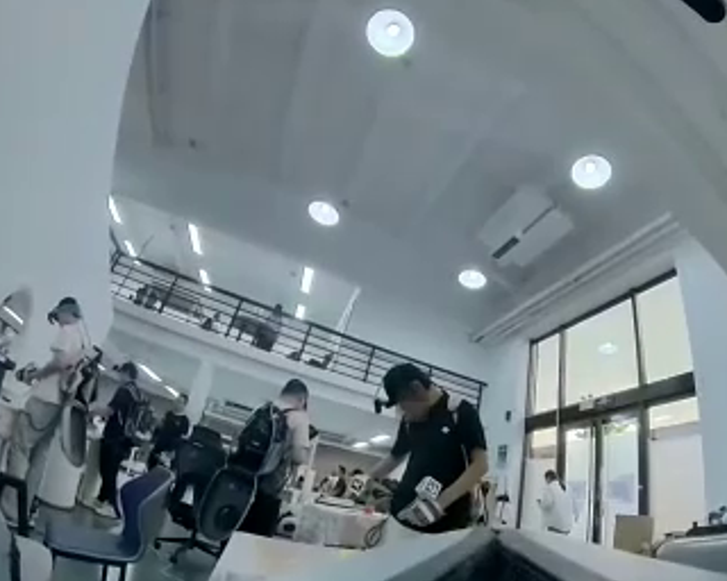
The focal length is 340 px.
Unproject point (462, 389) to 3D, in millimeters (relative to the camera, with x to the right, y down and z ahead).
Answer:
(1963, 2020, 6639)

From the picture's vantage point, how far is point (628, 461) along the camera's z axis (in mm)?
3144

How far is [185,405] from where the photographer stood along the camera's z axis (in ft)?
18.276

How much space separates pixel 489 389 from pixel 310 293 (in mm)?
4524

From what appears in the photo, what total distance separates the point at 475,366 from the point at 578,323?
97.46 inches

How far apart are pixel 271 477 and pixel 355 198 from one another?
5222mm

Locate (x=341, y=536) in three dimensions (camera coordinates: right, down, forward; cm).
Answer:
(-26.7, 171.9, 213.0)

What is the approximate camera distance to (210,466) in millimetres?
2782

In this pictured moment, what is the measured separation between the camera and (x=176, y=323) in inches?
237.56

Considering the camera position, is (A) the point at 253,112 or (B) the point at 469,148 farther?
(A) the point at 253,112

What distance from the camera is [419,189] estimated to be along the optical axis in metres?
5.821

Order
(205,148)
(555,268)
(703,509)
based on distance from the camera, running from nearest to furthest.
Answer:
(703,509) → (555,268) → (205,148)

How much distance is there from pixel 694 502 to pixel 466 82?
596.6cm

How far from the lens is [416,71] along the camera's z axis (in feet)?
14.536

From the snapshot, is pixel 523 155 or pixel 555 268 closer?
pixel 523 155

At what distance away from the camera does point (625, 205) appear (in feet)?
13.983

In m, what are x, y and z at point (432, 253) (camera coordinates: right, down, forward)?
(1.306, -0.753, 6.681)

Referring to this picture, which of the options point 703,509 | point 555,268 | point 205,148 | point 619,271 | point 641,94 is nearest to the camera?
point 641,94

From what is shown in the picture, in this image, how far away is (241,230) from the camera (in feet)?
25.676

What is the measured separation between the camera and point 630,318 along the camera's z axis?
414.1 cm

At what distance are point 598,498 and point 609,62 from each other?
4.916 metres

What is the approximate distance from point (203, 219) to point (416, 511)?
799.5 centimetres

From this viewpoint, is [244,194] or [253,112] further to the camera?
[244,194]
